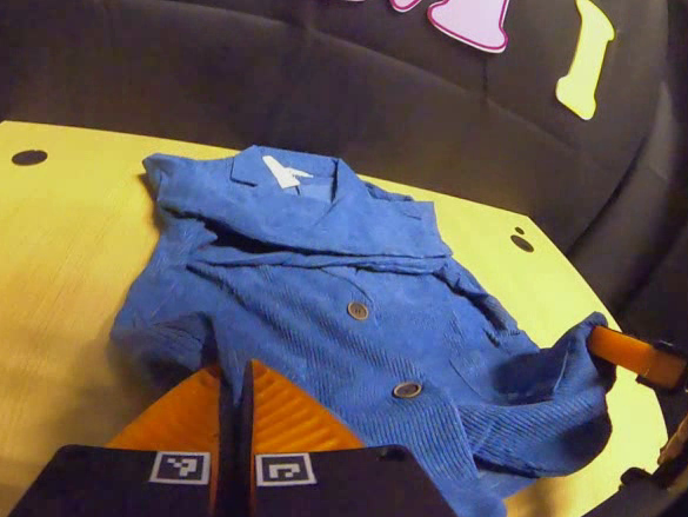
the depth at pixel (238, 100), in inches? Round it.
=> Maybe 21 in.
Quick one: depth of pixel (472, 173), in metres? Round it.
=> It's about 0.73 m away.
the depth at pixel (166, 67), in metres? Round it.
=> Around 0.46 m.
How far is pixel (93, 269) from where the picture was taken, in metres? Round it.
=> 0.29 m, roughly.
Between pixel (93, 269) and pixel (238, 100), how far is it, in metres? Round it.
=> Straight line: 0.39 m.
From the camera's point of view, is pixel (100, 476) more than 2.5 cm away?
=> Yes.
